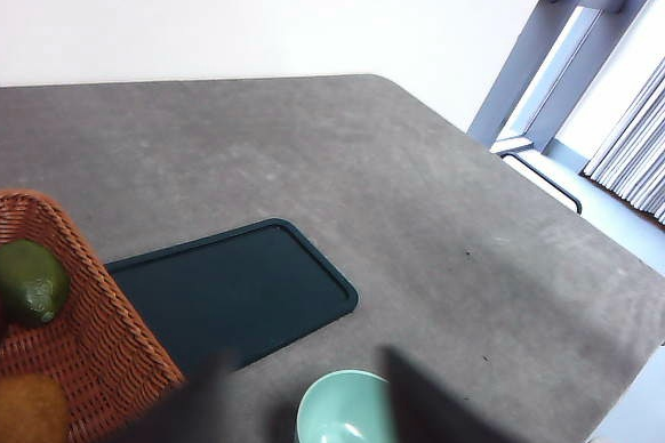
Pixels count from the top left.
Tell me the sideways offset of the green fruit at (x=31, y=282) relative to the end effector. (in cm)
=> 22.0 left
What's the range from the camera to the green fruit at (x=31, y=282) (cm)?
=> 41.2
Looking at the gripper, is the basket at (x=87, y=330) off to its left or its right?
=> left
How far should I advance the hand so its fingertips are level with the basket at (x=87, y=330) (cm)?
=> 27.5
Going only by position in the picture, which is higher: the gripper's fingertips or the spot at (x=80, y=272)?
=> the spot at (x=80, y=272)
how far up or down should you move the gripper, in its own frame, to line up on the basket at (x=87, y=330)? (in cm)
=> 15.4 down
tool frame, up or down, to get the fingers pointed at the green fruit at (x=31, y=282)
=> down
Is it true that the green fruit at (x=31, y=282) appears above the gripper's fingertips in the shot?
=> yes
